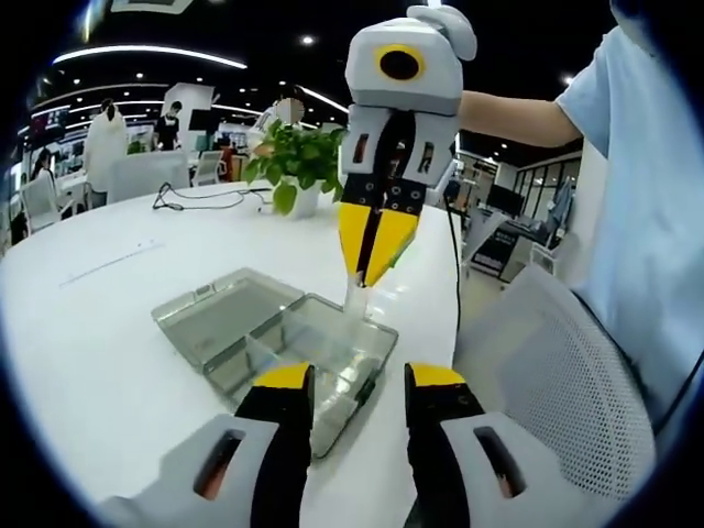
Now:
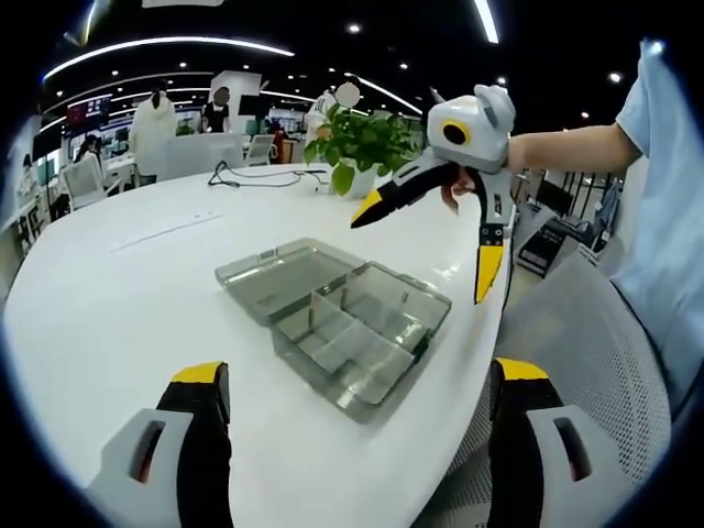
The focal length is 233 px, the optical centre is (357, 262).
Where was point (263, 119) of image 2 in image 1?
[213, 134]
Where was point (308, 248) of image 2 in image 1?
[245, 280]
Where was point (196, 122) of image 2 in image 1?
[149, 137]
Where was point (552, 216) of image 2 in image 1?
[504, 219]
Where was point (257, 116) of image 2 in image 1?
[208, 131]
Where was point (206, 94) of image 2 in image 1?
[159, 107]
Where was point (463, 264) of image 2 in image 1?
[411, 284]
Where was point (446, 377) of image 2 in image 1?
[399, 411]
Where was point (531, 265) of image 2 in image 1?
[485, 268]
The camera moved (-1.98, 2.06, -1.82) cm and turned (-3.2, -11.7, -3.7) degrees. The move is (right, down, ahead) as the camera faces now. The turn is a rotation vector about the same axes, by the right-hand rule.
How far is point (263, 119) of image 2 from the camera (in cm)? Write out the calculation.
Same point in image 1: (213, 134)
Lens distortion: too large to triangulate
Depth ≈ 300.2 cm
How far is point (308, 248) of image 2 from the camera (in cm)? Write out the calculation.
Same point in image 1: (245, 280)
Lens distortion: too large to triangulate
Depth ≈ 34.2 cm
